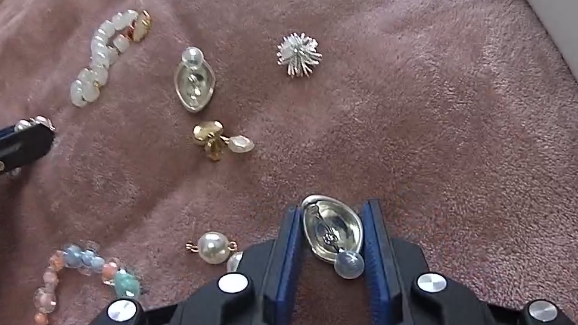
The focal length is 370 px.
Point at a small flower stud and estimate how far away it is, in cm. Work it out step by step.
Position in the image: (299, 55)
Edges: (286, 66), (313, 39)
Span in pixels = sqrt((313 - 286)^2 + (66 - 39)^2) = 38 px
True span ≈ 1.8 cm
Depth = focal length * true span / span in pixels = 370 * 1.8 / 38 = 17.5 cm
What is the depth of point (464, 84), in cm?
14.2
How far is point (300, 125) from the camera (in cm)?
14.6
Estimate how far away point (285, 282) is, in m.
0.082
